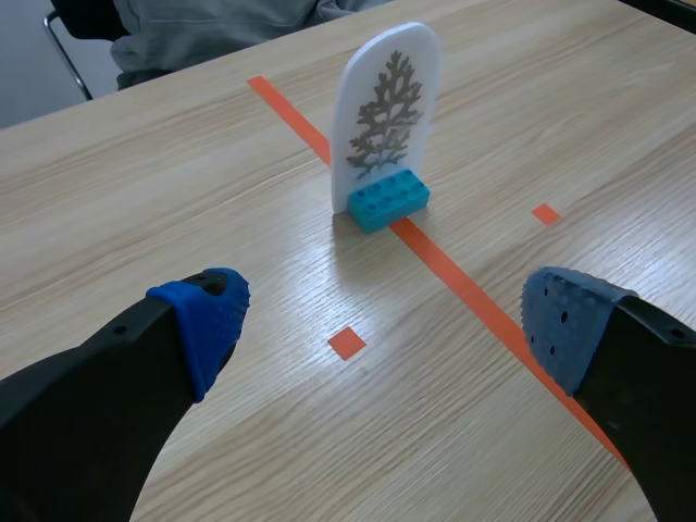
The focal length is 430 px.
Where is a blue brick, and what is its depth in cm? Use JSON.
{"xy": [399, 195], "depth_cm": 35.4}
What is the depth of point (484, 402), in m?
0.282
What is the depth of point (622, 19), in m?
0.565
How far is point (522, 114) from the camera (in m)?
0.450
